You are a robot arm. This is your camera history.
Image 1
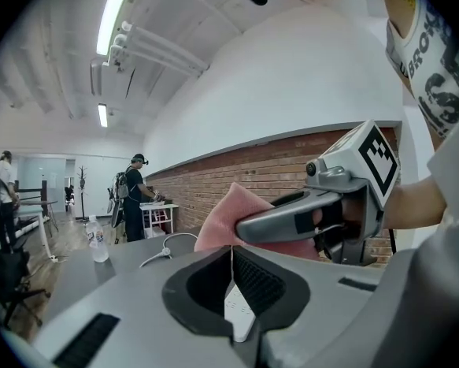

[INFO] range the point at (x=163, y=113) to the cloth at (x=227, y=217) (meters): 3.47
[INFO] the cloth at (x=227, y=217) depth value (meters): 0.12
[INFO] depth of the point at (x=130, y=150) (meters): 3.87
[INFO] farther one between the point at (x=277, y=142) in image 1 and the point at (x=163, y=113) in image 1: point at (x=163, y=113) in image 1
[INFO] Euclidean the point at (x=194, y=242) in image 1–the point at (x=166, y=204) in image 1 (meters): 1.78
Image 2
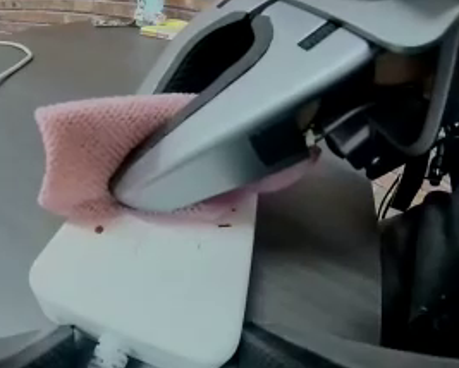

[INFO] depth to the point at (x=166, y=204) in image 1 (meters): 2.11
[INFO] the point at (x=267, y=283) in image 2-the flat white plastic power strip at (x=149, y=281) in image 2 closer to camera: flat white plastic power strip at (x=149, y=281) in image 2
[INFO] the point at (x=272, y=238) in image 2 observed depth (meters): 0.17
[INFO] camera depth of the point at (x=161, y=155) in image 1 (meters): 2.35
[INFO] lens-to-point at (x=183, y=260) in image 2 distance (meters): 0.10
